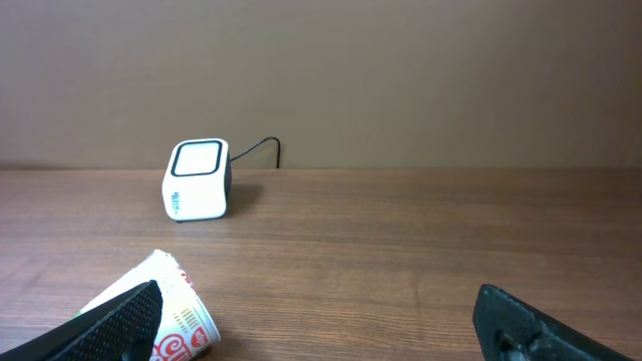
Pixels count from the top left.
Prompt: depth of the cup
A rough figure will do.
Response: roughly 9 inches

Prompt: I need to line up with the cup. How far sideways? A rough figure will do.
Response: left: 4 inches

